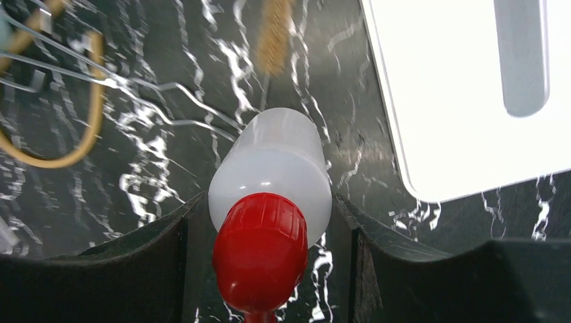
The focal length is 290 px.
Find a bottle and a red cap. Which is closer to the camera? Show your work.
Bottle: pixel (270, 190), depth ≈ 12.0 cm
Red cap: pixel (260, 243), depth ≈ 9.3 cm
Comparison: 9.3 < 12.0
Closer: red cap
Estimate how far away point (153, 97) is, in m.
0.28
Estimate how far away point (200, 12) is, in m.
0.25
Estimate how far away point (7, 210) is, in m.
0.32
